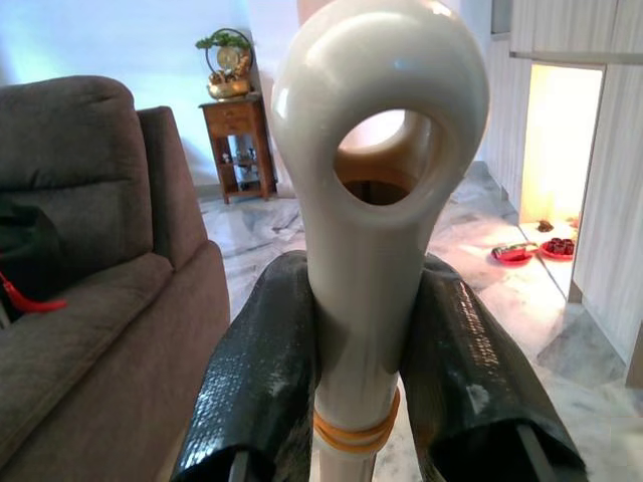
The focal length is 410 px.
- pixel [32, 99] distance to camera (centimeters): 84.1
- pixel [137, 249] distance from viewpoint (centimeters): 90.4
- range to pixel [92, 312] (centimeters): 79.6
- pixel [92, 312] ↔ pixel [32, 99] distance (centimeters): 45.8
